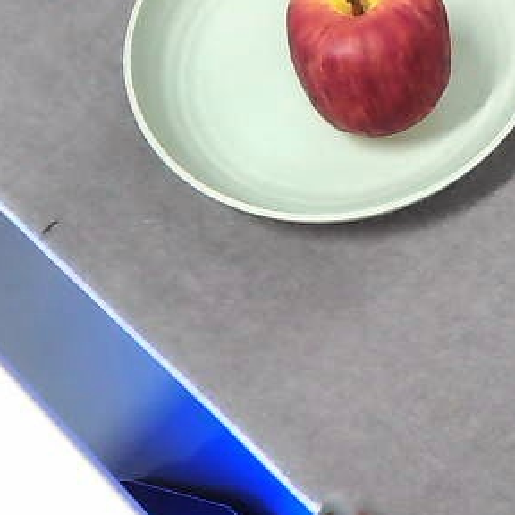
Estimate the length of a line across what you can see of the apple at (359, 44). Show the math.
Actual size ≈ 6.5 cm
Edge pixels: (297, 71), (444, 10)
Size in the image = √((444 − 297)² + (71 − 10)²) = 159 px
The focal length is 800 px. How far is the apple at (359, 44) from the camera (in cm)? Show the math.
Distance = focal length × actual size ÷ size in the image = 800 × 6.5 ÷ 159 = 32.7 cm
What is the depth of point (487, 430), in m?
0.34
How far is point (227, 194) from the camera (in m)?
0.36
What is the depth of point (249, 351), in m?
0.36
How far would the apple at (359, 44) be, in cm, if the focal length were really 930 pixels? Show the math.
Distance = focal length × actual size ÷ size in the image = 930 × 6.5 ÷ 159 = 38.0 cm
